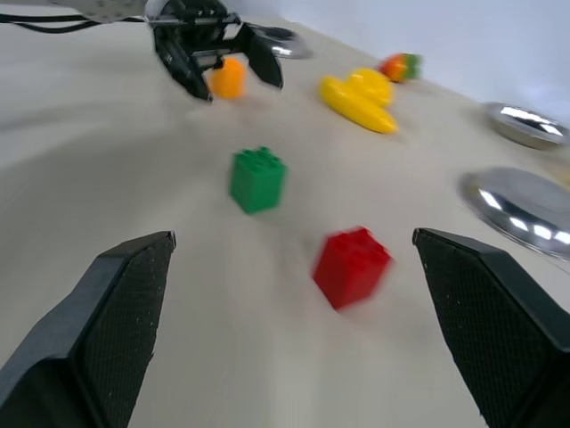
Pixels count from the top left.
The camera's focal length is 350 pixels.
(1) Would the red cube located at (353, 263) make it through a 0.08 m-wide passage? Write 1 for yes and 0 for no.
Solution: 1
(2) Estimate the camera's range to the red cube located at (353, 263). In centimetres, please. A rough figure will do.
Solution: 20
